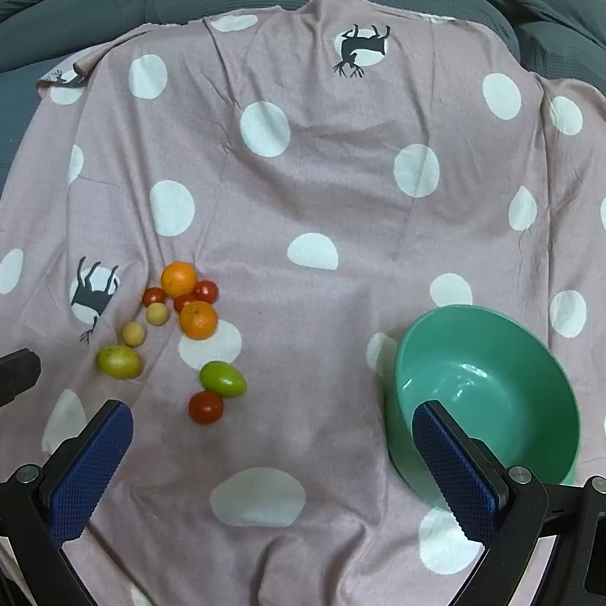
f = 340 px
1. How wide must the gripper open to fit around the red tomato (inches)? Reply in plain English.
To fit around the red tomato, the fingers should spread 1.3 in.
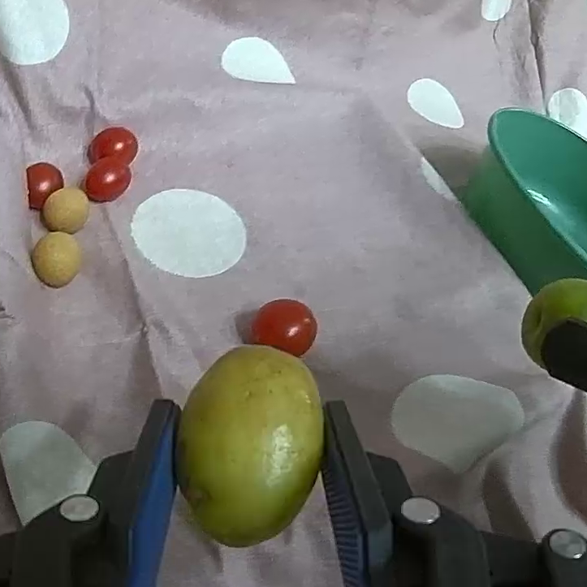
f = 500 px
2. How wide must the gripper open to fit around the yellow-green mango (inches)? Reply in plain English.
To fit around the yellow-green mango, the fingers should spread 1.2 in.
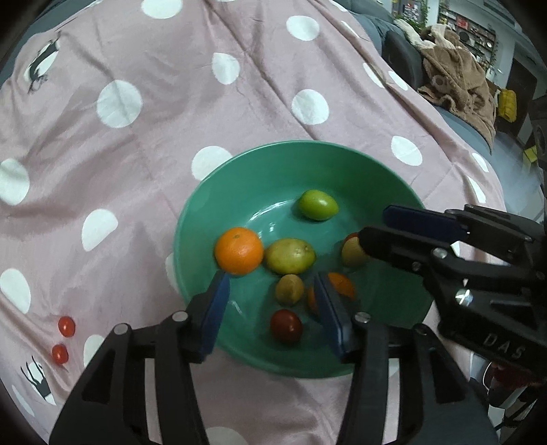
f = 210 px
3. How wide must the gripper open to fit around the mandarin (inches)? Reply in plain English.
To fit around the mandarin, the fingers should spread 1.7 in.
